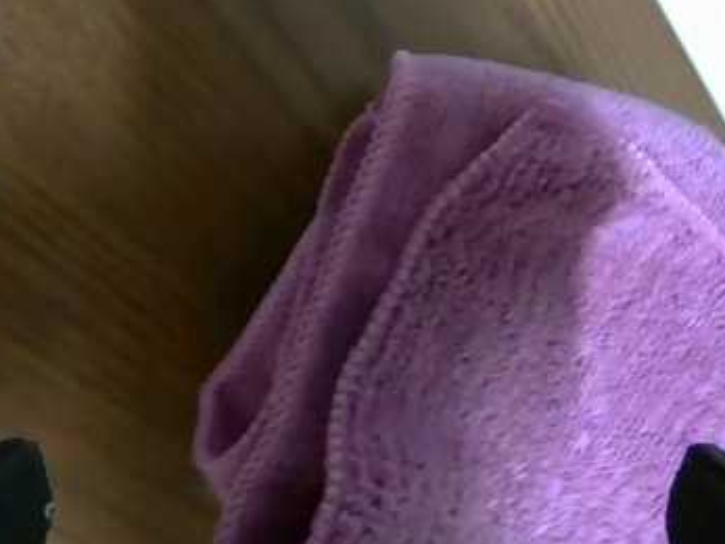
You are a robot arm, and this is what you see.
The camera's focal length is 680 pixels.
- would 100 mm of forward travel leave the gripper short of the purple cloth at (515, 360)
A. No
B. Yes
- A
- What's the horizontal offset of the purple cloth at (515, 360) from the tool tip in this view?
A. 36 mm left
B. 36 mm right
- B
